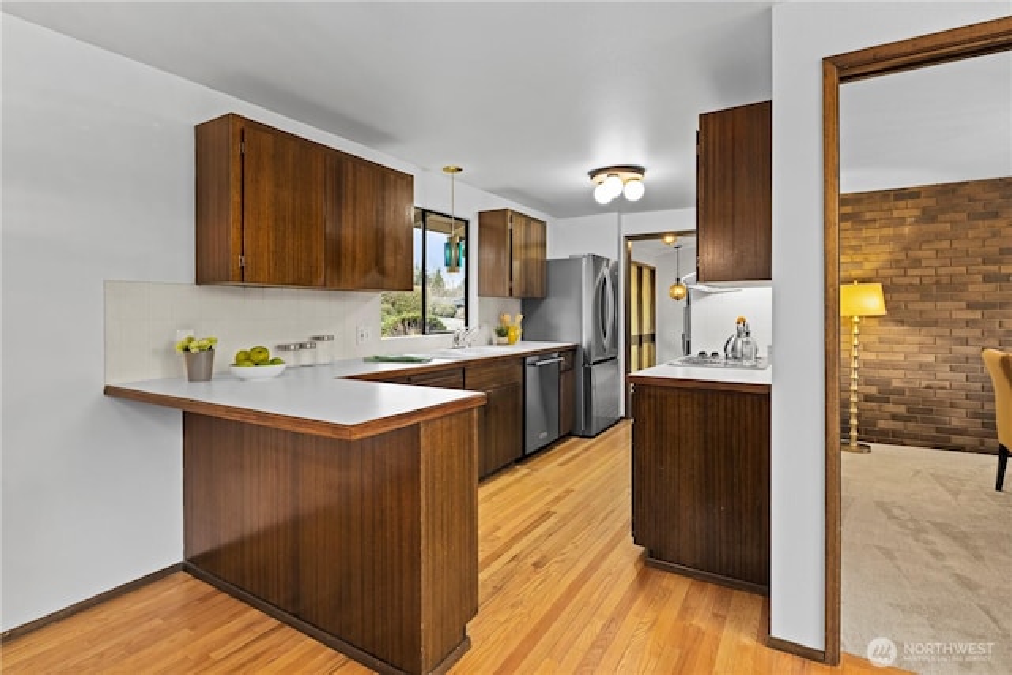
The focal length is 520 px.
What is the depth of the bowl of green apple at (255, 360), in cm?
250.4
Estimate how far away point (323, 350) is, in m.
3.23
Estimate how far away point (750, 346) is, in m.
3.28
